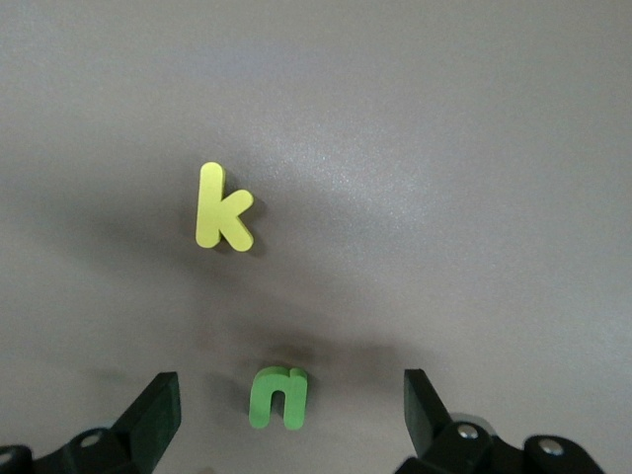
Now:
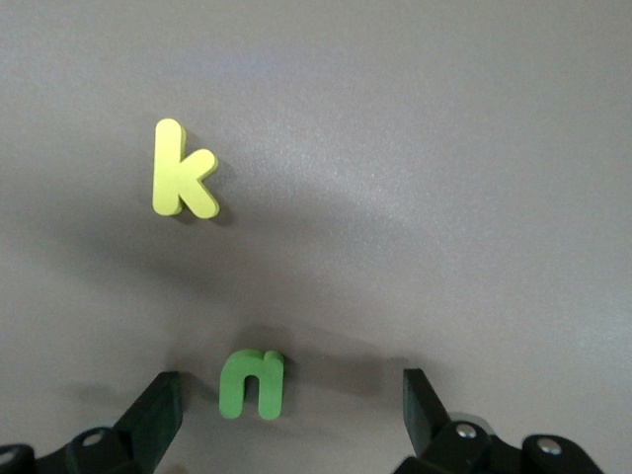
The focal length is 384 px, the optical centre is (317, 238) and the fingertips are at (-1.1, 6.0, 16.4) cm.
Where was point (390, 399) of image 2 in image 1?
[392, 400]
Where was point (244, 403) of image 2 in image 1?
[271, 415]
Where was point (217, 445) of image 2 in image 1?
[246, 451]
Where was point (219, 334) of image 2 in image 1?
[250, 350]
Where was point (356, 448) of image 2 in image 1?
[367, 454]
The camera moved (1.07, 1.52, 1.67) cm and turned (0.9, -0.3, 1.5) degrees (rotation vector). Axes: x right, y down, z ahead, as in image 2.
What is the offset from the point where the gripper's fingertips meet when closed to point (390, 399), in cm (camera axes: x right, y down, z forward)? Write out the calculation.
Same point in image 1: (392, 400)
Lens distortion: small
Without the rotation = (392, 400) rotated by (-0.9, 0.3, -1.5) degrees = (399, 405)
Disparity in x = 399 − 390 = 9 px, too small to triangulate
Depth ≈ 15.3 cm
Right of the camera = (x − centre x) × depth / focal length = (390 − 317) × 15.3 / 384 = 2.9 cm
Down from the camera = (y − centre y) × depth / focal length = (399 − 238) × 15.3 / 384 = 6.4 cm
Offset = (right, down, depth) − fingertips = (2.9, 6.4, 15.3) − (-1.1, 6.0, 16.4) = (4.0, 0.4, -1.1) cm
Would closing now pinch that exact spot? maybe
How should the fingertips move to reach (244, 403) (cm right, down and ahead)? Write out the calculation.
Same point in image 1: (271, 415)
Lens distortion: small
Without the rotation = (271, 415) rotated by (-0.9, 0.3, -1.5) degrees = (277, 423)
Disparity in x = 277 − 244 = 33 px
Pixels from centre = 277 − 317 = -40 px
Depth = (focal length × move right − pixels from centre × move ahead) / disparity = (384 × 1.07 − (-40) × 1.67) / 33 = (410.88 − (-66.8)) / 33 = 477.68 / 33 = 14.5 cm
Right of the camera = (x − centre x) × depth / focal length = (244 − 317) × 14.5 / 384 = -2.8 cm
Down from the camera = (y − centre y) × depth / focal length = (403 − 238) × 14.5 / 384 = 6.2 cm
Offset = (right, down, depth) − fingertips = (-2.8, 6.2, 14.5) − (-1.1, 6.0, 16.4) = (-1.7, 0.2, -1.9) cm
Would closing now pinch that exact spot? yes
